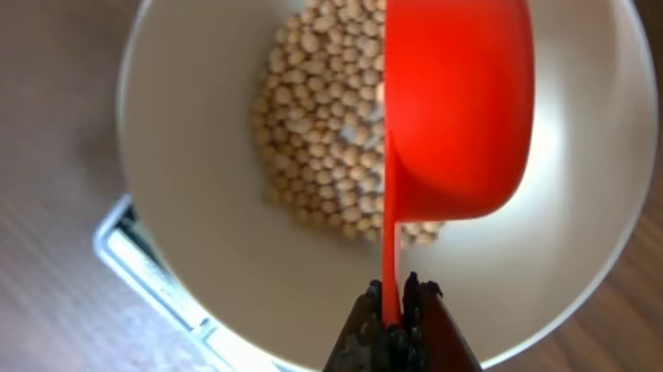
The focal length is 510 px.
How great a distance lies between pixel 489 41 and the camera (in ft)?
0.281

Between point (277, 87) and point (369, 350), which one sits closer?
point (369, 350)

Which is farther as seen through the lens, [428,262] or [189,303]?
[189,303]

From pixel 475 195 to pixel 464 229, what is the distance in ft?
0.424

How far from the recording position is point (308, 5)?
0.687 ft

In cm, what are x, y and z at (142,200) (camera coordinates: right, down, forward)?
(-6.1, 0.4, 17.4)

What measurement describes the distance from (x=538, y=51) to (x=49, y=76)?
0.823 feet

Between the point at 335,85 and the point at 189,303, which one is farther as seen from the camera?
the point at 189,303

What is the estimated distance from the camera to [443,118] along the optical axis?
86mm

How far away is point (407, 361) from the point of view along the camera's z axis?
71 mm

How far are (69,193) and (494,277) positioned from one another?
0.752 feet

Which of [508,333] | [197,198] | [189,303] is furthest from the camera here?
[189,303]

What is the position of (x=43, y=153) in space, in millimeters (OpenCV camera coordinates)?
(-156, -19, 292)

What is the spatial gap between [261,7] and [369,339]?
156 millimetres

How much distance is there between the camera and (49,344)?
1.013 feet

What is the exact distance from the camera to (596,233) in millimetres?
157

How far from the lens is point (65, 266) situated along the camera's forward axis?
300 millimetres

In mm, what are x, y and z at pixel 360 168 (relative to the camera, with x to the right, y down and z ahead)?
(13, -8, 218)

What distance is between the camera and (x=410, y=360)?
0.071m

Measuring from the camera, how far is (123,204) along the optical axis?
270 millimetres

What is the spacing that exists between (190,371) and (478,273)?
179mm

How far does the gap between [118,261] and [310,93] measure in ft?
0.458

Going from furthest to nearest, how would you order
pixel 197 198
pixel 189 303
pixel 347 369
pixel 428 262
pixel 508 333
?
pixel 189 303 → pixel 428 262 → pixel 197 198 → pixel 508 333 → pixel 347 369
